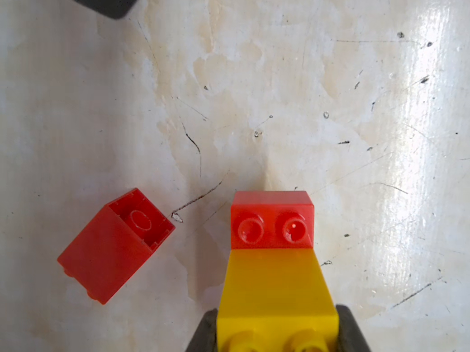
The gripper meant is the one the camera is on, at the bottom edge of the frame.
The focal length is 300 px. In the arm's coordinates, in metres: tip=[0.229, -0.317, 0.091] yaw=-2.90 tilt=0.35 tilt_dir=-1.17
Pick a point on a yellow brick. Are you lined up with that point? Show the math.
Yellow brick: at (277, 322)
Spot straight below the gripper: (271, 329)
Gap right in the picture ~ 0.002 m
Gap up in the picture ~ 0.014 m
Picture right, in the arm's axes = (cos(yaw), sin(yaw)) = (cos(-2.90), sin(-2.90)) = (-0.971, -0.239)
Picture up, in the arm's axes = (-sin(yaw), cos(yaw)) = (0.239, -0.971)
Move = gap right * picture right + gap up * picture up = 0.002 * (-0.971, -0.239) + 0.014 * (0.239, -0.971) = (0.001, -0.014) m
Target = tip + move = (0.229, -0.317) + (0.001, -0.014) = (0.230, -0.331) m
Distance to move = sqrt(0.001**2 + (-0.014)**2) = 0.014 m
Lined up (within 0.02 m)? 0.014 < 0.02, so yes
